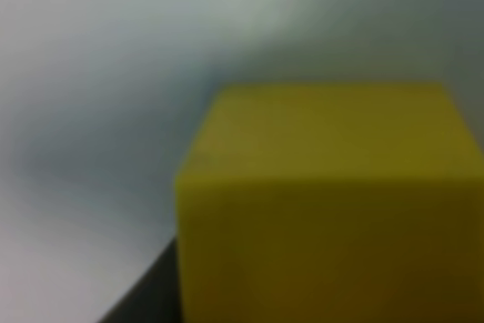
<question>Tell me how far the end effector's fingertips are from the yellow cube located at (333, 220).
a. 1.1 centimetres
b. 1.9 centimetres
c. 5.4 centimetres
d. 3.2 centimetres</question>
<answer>d</answer>
